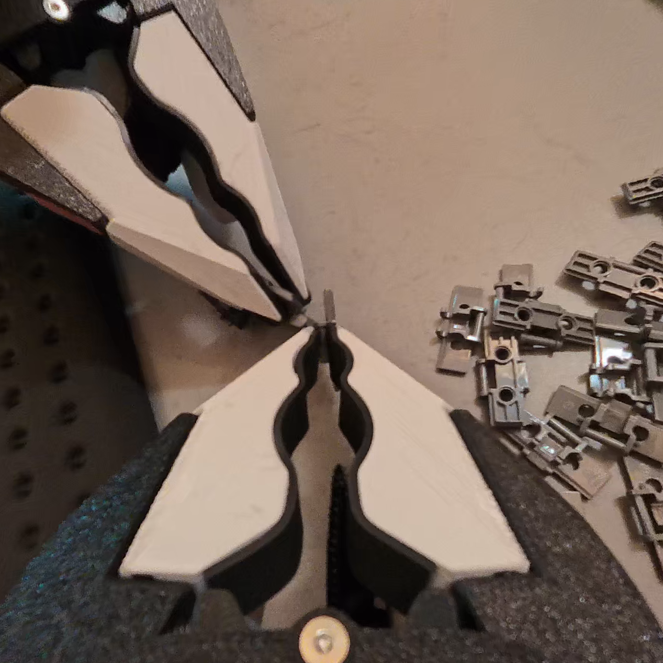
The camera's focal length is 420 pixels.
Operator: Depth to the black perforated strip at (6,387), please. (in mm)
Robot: The black perforated strip at (6,387) sits about 187 mm away.
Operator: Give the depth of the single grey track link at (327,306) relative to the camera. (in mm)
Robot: Approximately 186 mm.
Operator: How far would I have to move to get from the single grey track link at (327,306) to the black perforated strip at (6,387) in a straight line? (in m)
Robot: Approximately 0.149 m.
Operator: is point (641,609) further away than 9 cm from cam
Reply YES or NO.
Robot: NO
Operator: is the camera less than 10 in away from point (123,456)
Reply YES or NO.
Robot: YES
